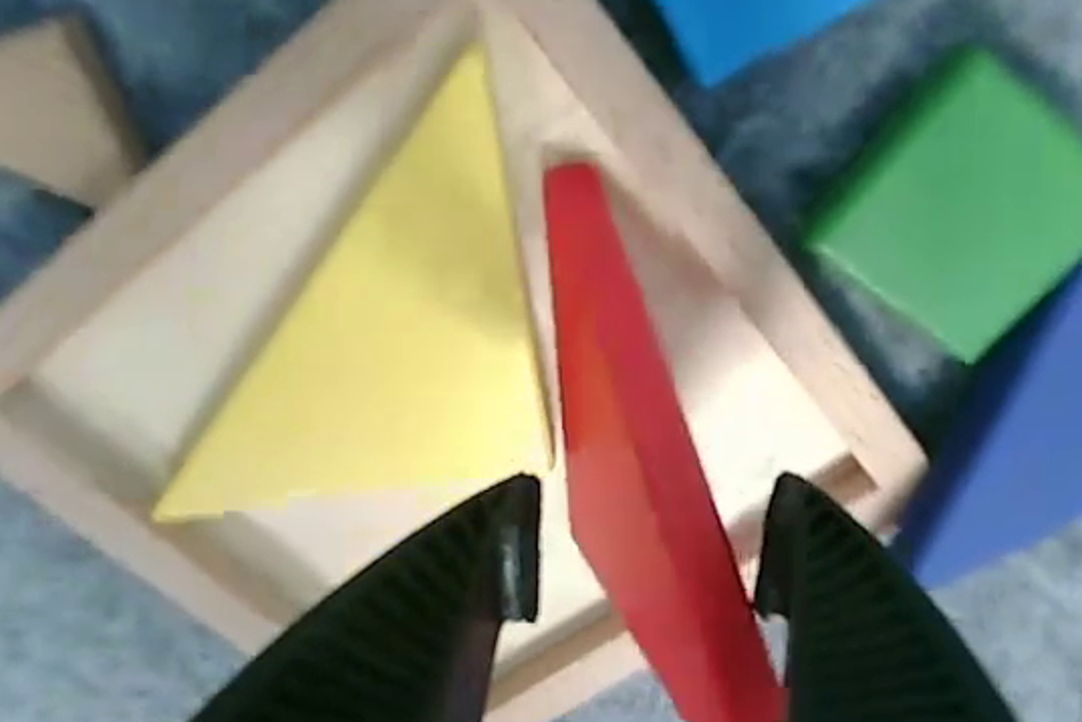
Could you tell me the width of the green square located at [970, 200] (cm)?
3.5 cm wide.
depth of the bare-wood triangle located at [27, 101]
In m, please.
Approximately 0.127 m.
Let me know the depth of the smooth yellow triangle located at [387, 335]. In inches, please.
Maybe 5.6 in.
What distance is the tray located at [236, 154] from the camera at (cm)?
Roughly 12.3 cm from the viewpoint.
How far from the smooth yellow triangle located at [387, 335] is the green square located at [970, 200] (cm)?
roughly 8.9 cm
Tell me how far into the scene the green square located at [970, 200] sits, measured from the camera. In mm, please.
Depth: 129 mm.
